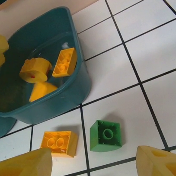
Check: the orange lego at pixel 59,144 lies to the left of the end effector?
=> yes
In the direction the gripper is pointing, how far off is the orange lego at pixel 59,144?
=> 4.5 in
